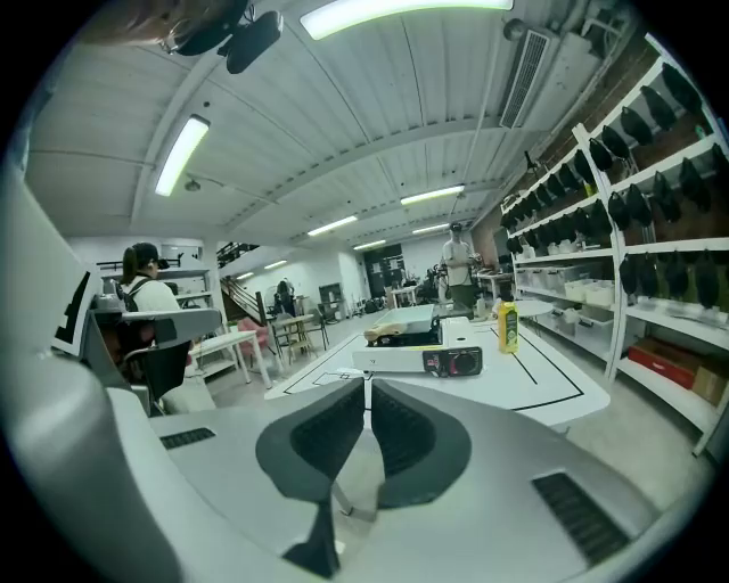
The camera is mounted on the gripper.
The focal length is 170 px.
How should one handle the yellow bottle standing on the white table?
Grip it gently around its sides and keep it upright to avoid spilling any contents.
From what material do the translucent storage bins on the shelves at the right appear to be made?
Translucent plastic
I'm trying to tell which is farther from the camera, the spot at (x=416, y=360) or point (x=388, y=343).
It's point (x=388, y=343).
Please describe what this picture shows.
A wide-angle view past a gripper with dark fingers shows a workshop with a white table holding a yellow bottle and a white and black device, shelves of hanging dark items and bins at the right, and people in the background.
